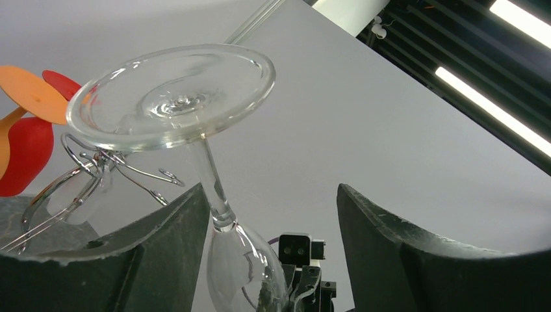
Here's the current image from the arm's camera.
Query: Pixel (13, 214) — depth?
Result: Looks like 59.9 centimetres.
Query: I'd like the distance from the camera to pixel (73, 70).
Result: Maybe 58.7 centimetres.
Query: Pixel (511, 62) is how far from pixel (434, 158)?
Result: Somewhere around 167.7 centimetres.
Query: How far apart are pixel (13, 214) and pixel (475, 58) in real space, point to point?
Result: ~258.1 centimetres
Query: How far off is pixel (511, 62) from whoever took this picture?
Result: Approximately 182.6 centimetres.
